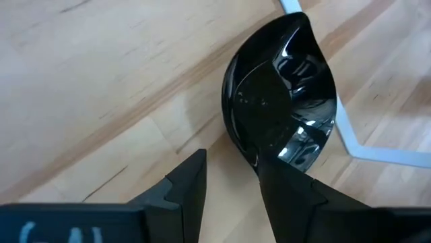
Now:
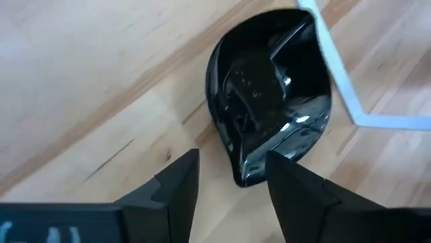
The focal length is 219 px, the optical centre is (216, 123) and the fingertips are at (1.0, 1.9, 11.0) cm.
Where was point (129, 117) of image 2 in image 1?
[123, 144]
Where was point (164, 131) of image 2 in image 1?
[158, 160]
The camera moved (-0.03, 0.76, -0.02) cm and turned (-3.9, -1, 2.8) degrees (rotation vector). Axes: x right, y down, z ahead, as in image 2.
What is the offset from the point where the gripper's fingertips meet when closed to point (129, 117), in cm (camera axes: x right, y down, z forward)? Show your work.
In image 1: (123, 144)
Lens distortion: small
Corrected for the turn = (123, 144) rotated by (3.9, 1, -2.8) degrees = (129, 133)
Shift in y = 133 - 117 = 16 px
Pixels from centre = 133 - 123 = 10 px
Depth = (focal length * move down - pixels from centre * move ahead) / shift = (219 * 0.76 - 10 * (-0.02)) / 16 = (166.44 - (-0.2)) / 16 = 166.64 / 16 = 10.4 cm
Right of the camera = (x - centre x) * depth / focal length = (129 - 216) * 10.4 / 219 = -4.1 cm
Down from the camera = (y - centre y) * depth / focal length = (117 - 123) * 10.4 / 219 = -0.3 cm
From the fingertips = (right, down, depth) - fingertips = (-4.1, -0.3, 10.4) - (1.0, 1.9, 11.0) = (-5.1, -2.2, -0.6) cm
If I closed now, would that point be between the fingertips? no
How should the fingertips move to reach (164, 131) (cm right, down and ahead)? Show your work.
In image 1: (158, 160)
Lens distortion: small
Corrected for the turn = (158, 160) rotated by (3.9, 1, -2.8) degrees = (164, 147)
Shift in y = 147 - 131 = 16 px
Pixels from centre = 147 - 123 = 24 px
Depth = (focal length * move down - pixels from centre * move ahead) / shift = (219 * 0.76 - 24 * (-0.02)) / 16 = (166.44 - (-0.48)) / 16 = 166.92 / 16 = 10.4 cm
Right of the camera = (x - centre x) * depth / focal length = (164 - 216) * 10.4 / 219 = -2.5 cm
Down from the camera = (y - centre y) * depth / focal length = (131 - 123) * 10.4 / 219 = 0.4 cm
From the fingertips = (right, down, depth) - fingertips = (-2.5, 0.4, 10.4) - (1.0, 1.9, 11.0) = (-3.5, -1.5, -0.6) cm
If I closed now, would that point be between the fingertips? maybe
